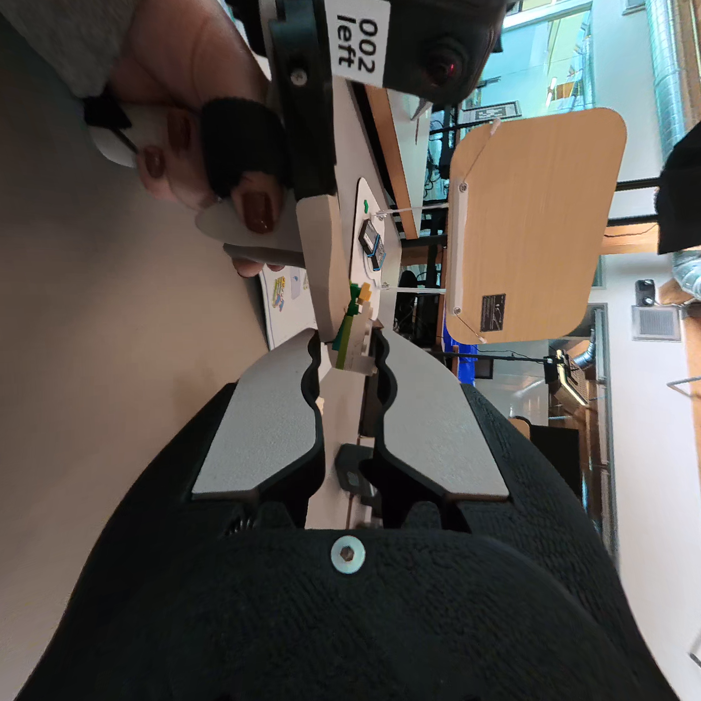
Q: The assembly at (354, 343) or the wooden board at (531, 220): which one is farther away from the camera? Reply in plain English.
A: The wooden board is the more distant one.
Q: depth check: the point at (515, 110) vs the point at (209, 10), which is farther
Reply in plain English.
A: the point at (515, 110)
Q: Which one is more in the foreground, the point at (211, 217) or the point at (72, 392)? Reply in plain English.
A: It's the point at (211, 217).
